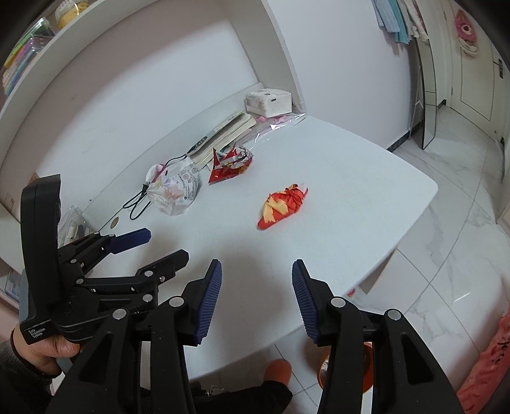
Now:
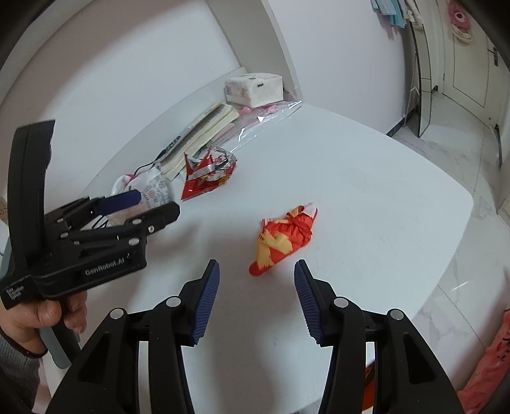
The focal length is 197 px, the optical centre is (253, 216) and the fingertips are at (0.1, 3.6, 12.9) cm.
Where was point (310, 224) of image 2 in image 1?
[302, 197]
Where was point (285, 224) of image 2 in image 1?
[284, 194]
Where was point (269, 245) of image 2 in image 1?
[272, 206]
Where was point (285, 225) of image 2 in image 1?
[283, 195]
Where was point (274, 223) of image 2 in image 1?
[276, 193]
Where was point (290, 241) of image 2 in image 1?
[286, 205]
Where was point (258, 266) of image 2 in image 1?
[264, 220]
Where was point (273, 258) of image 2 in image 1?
[274, 216]
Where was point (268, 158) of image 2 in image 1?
[277, 156]
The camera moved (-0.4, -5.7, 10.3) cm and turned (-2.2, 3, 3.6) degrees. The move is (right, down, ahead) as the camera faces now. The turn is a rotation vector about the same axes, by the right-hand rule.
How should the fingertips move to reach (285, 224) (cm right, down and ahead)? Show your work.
In image 1: (284, 194)
Lens distortion: small
With the camera's turn undone = (284, 194) rotated by (2.2, -3, -3.6) degrees = (272, 185)
Disparity in y = 185 - 224 = -39 px
Pixels from centre = 185 - 216 = -31 px
Depth = (focal length * move down - pixels from centre * move ahead) / disparity = (197 * (-5.7) - (-31) * 10.3) / (-39) = (-1122.9 - (-319.3)) / (-39) = -803.6 / (-39) = 20.6 cm
Right of the camera = (x - centre x) * depth / focal length = (285 - 253) * 20.6 / 197 = 3.3 cm
Down from the camera = (y - centre y) * depth / focal length = (224 - 216) * 20.6 / 197 = 0.8 cm
From the fingertips = (right, down, depth) - fingertips = (3.3, 0.8, 20.6) - (0.1, 3.6, 12.9) = (3.2, -2.8, 7.7) cm
Between the fingers? no
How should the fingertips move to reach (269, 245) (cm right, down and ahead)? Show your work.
In image 1: (272, 206)
Lens distortion: small
With the camera's turn undone = (272, 206) rotated by (2.2, -3, -3.6) degrees = (261, 198)
Disparity in y = 198 - 245 = -47 px
Pixels from centre = 198 - 216 = -18 px
Depth = (focal length * move down - pixels from centre * move ahead) / disparity = (197 * (-5.7) - (-18) * 10.3) / (-47) = (-1122.9 - (-185.4)) / (-47) = -937.5 / (-47) = 19.9 cm
Right of the camera = (x - centre x) * depth / focal length = (269 - 253) * 19.9 / 197 = 1.6 cm
Down from the camera = (y - centre y) * depth / focal length = (245 - 216) * 19.9 / 197 = 2.9 cm
From the fingertips = (right, down, depth) - fingertips = (1.6, 2.9, 19.9) - (0.1, 3.6, 12.9) = (1.5, -0.7, 7.0) cm
Between the fingers? no
